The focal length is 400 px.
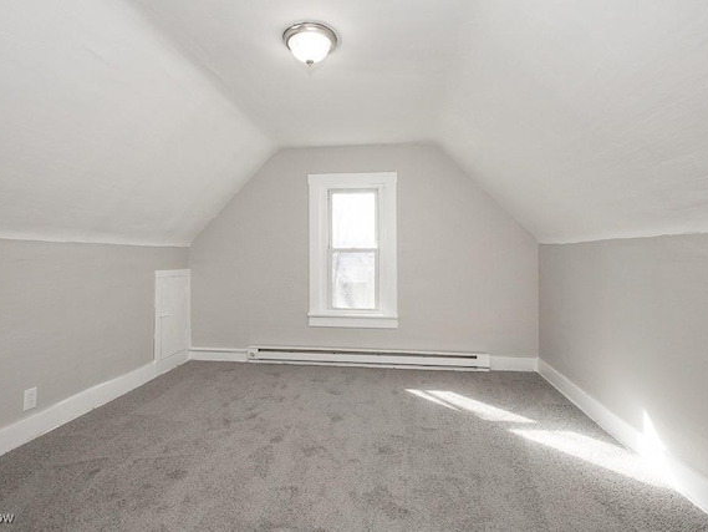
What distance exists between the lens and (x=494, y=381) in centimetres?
376

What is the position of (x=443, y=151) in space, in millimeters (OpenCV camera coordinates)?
(922, -1182, 4187)

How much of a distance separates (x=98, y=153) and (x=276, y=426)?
2.07 meters

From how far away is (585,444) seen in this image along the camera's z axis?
2553 millimetres

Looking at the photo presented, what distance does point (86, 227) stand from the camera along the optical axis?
2865mm

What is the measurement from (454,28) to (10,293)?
9.70 ft

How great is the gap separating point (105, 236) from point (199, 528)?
7.76 feet

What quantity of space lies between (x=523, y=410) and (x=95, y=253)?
3501 millimetres

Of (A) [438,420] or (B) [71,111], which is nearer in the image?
(B) [71,111]

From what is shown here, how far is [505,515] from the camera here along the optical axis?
6.05 feet

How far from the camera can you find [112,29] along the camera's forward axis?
6.16 feet

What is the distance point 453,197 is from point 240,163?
86.3 inches

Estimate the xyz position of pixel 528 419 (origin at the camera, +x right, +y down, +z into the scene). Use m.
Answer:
(1.25, 1.10, 2.93)

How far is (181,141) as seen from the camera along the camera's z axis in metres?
2.93

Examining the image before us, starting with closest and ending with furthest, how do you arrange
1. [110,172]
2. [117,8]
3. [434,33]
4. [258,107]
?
[117,8] → [434,33] → [110,172] → [258,107]

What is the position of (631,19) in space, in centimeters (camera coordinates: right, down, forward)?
(93, -82, 137)

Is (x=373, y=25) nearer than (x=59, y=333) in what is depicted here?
Yes

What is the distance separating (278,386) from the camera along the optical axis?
141 inches

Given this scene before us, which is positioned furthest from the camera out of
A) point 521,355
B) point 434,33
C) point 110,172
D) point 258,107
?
point 521,355

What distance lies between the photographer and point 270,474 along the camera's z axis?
2147mm

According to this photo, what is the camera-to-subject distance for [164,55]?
87.1 inches

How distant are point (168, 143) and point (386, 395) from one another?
2.57 meters

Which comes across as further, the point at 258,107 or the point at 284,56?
the point at 258,107
